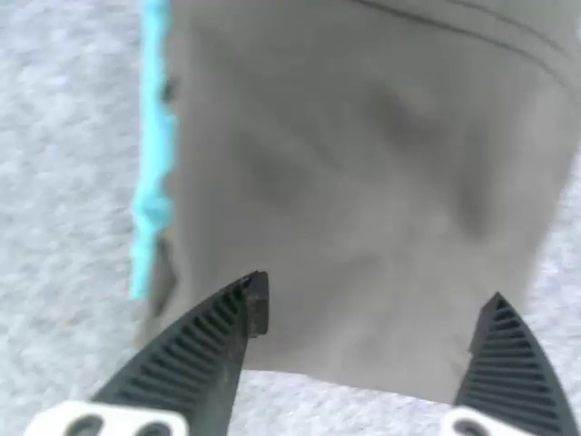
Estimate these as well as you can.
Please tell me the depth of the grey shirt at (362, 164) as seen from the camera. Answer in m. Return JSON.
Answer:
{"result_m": 0.182}
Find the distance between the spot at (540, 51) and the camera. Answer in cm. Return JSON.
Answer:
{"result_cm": 17.1}
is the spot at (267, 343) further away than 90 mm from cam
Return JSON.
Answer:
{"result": true}
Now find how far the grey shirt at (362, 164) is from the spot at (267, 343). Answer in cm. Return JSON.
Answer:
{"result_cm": 10.0}
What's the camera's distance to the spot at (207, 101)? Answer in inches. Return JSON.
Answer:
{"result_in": 6.7}
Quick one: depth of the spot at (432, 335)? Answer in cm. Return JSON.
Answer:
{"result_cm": 20.9}
